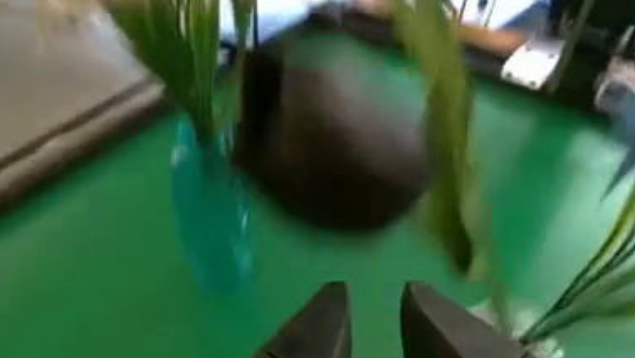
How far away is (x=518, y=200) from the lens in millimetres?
543

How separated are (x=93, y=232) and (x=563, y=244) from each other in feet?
1.393

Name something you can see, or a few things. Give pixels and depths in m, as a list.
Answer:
- teal vase (212,226): 0.387 m

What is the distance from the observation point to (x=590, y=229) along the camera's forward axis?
51.6 cm

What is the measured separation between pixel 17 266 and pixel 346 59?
1.602ft

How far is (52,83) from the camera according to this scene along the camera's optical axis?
7.991 ft

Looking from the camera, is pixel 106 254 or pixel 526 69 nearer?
pixel 106 254

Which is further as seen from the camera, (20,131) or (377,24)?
(20,131)

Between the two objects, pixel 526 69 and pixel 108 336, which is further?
pixel 526 69

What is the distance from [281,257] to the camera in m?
0.464

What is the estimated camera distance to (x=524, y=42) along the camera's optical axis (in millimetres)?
782

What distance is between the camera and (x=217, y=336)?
397 mm

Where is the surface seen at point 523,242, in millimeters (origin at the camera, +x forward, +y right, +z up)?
(497, 188, -59)

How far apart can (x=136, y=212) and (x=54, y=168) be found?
0.328 ft

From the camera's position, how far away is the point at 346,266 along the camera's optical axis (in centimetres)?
46.2

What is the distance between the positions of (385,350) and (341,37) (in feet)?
1.729

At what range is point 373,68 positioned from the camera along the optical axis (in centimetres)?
74.4

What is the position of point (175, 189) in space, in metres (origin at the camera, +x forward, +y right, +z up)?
(0.369, -0.097, -0.007)
